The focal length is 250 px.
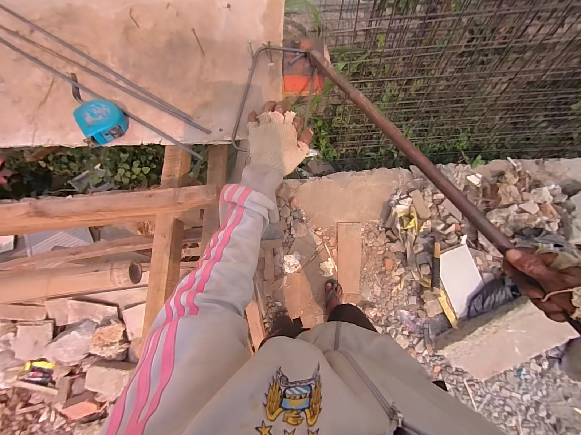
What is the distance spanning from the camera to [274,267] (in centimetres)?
139.0

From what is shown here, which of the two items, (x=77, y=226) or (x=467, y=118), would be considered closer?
(x=77, y=226)

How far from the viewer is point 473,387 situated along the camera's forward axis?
47.83 inches

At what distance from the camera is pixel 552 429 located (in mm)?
1182

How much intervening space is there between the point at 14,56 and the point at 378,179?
4.987 ft

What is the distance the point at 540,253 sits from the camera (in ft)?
1.137

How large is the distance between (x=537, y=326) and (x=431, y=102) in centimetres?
139.8

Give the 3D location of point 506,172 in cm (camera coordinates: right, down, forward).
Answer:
(127.0, -26.4, 145.5)

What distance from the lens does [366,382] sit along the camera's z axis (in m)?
0.251

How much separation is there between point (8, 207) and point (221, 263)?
435 millimetres

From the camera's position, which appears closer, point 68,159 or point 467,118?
point 467,118

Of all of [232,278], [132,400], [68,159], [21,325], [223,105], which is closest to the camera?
[132,400]

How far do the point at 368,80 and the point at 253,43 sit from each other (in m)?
1.170

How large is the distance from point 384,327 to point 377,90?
4.544 feet

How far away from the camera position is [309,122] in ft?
6.323

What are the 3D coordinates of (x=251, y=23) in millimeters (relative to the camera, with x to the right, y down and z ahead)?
(-89, -439, 561)

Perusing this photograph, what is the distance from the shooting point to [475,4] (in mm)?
1087

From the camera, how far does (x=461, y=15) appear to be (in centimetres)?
113.9

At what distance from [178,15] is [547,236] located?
5.523 ft

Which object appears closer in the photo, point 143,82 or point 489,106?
point 143,82

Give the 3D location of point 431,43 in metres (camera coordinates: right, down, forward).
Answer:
(0.729, -0.903, 1.282)

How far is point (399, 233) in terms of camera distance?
1382 millimetres

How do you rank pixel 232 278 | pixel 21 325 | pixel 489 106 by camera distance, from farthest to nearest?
pixel 489 106 → pixel 21 325 → pixel 232 278
